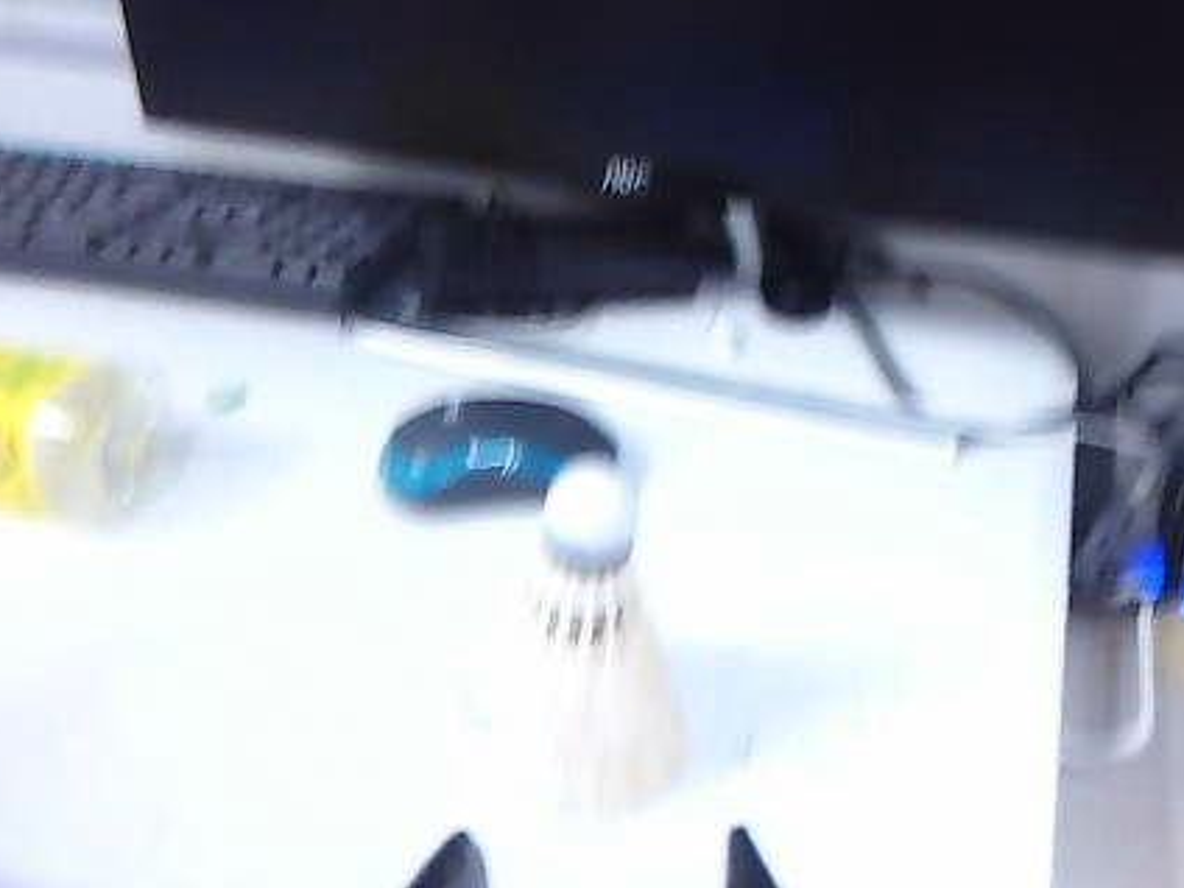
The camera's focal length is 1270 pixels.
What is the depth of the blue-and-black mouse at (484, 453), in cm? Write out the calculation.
True size ≈ 9.2 cm
Edge pixels: (383, 453), (615, 453)
Apparent size = 615 - 383 = 232 px
Distance from the camera = focal length * true size / apparent size = 1270 * 9.2 / 232 = 50.4 cm
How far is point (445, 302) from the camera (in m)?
0.647
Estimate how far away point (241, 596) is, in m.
0.467
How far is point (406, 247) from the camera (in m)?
0.678
